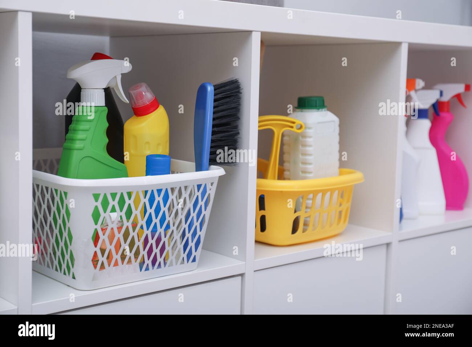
1. How wide is the clear plastic bottle at <313, 151> where the fingers would close on it, in centimetres? Number only.
8.8
2. What is the length of the clear plastic bottle at <313, 151> at its widest or tallest, whichever is longer, in centimetres? Number only.
21.1
3. gripper aperture needed for the yellow plastic bottle at <144, 135>, in centimetres? Number only.
6.3
4. Hey, how wide's the blue cleaning brush, in centimetres? Number only.
6.2
5. what's the real distance the clear plastic bottle at <313, 151> to the blue cleaning brush at <212, 138>
(Unit: centimetres) Number only.
20.5
6. What size is the white spray bottle at <410, 162> along its longest edge, in centimetres? Number only.
25.1
